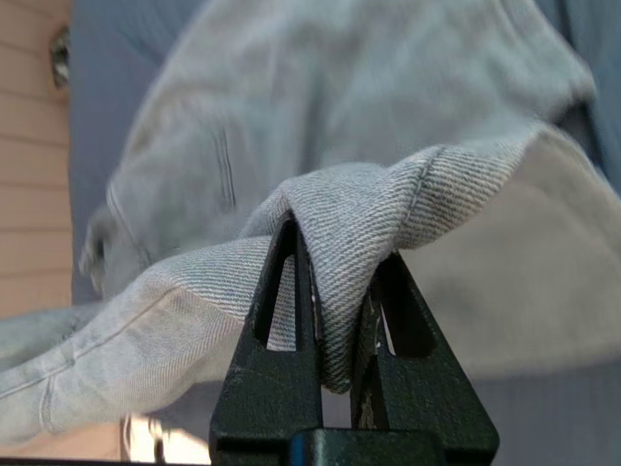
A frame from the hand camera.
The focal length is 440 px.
Q1. Looking at this photo, is the surface at [135, 449] or the surface at [49, 259] farther from where the picture was taken?
Options: the surface at [135, 449] | the surface at [49, 259]
A1. the surface at [135, 449]

Q2. For this image, is the surface at [54, 217] less than 300 centimeters away from the camera?
Options: Yes | No
A2. Yes

Q3. Give the 3D distance separating the surface at [49, 259] and the surface at [135, 449].
Options: 17.4 centimeters | 49.1 centimeters | 82.4 centimeters | 29.3 centimeters
A3. 82.4 centimeters

Q4. What's the z-distance of the surface at [589, 449] from the camera?
Options: 14.2 centimeters | 26.9 centimeters
A4. 26.9 centimeters

